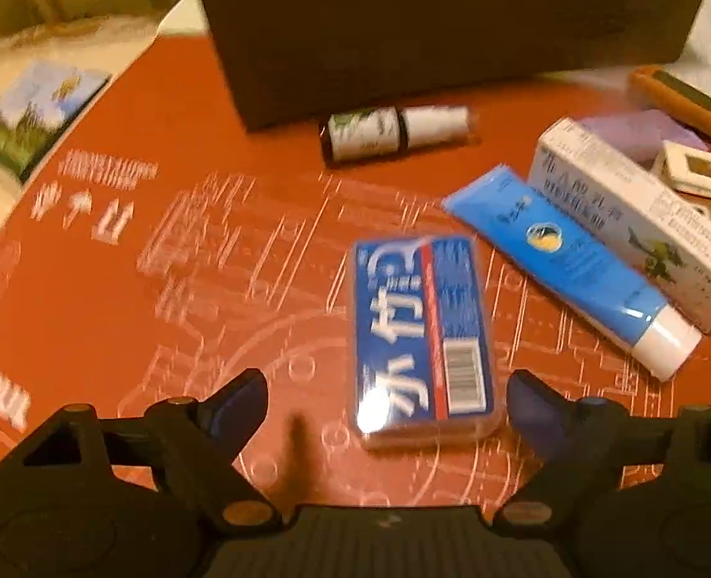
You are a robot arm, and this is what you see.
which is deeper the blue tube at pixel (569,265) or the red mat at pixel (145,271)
the red mat
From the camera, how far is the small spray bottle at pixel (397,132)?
24.3 cm
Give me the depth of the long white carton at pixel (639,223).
18.7 cm
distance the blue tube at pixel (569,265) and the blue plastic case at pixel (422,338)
8.3 cm
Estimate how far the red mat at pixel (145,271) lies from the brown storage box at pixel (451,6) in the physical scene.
21.8 cm
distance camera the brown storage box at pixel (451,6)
22.2 cm
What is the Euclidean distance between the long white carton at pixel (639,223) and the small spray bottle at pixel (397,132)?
13.3 cm
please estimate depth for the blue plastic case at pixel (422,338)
17.3 cm
